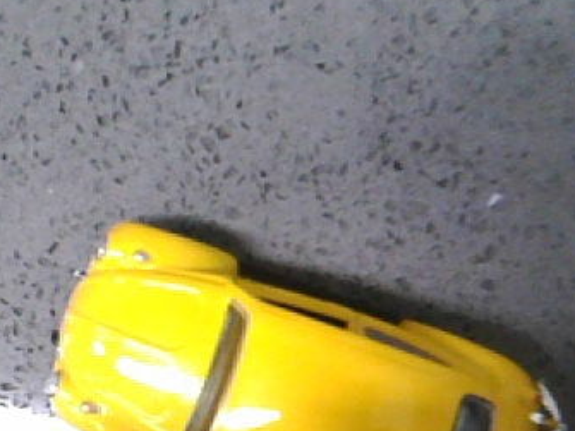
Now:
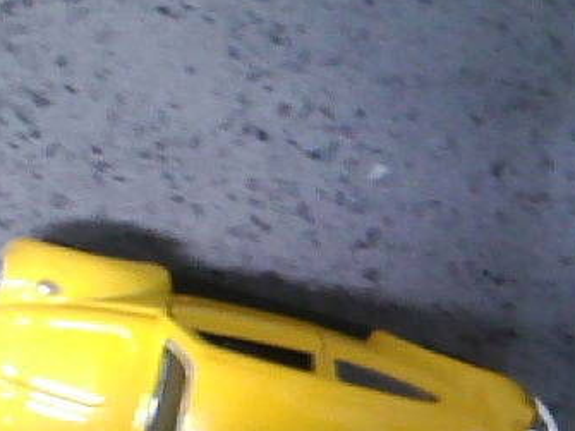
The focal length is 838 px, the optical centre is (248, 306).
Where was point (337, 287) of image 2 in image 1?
[457, 294]
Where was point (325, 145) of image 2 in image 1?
[449, 176]
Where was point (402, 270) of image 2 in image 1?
[514, 282]
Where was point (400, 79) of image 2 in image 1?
[514, 125]
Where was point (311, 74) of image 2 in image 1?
[438, 119]
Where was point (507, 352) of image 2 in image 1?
out of view
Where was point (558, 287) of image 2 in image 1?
out of view
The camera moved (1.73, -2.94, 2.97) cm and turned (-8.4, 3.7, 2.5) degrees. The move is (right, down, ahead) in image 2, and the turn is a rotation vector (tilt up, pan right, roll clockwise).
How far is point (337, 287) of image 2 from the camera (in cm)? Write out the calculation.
In image 1: (457, 294)
Lens distortion: small
Corrected for the turn = (457, 294) rotated by (8.4, -3.7, -2.5) degrees = (399, 163)
Parallax in y = 163 - 287 = -124 px
Pixels from centre = 163 - 306 = -143 px
Depth = (focal length × move down - pixels from centre × move ahead) / parallax = (838 × (-2.94) - (-143) × 2.97) / (-124) = (-2463.72 - (-424.71)) / (-124) = -2039.01 / (-124) = 16.4 cm
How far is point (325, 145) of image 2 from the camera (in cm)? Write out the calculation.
In image 1: (449, 176)
Lens distortion: small
Corrected for the turn = (449, 176) rotated by (8.4, -3.7, -2.5) degrees = (390, 41)
Parallax in y = 41 - 145 = -104 px
Pixels from centre = 41 - 306 = -265 px
Depth = (focal length × move down - pixels from centre × move ahead) / parallax = (838 × (-2.94) - (-265) × 2.97) / (-104) = (-2463.72 - (-787.05)) / (-104) = -1676.67 / (-104) = 16.1 cm
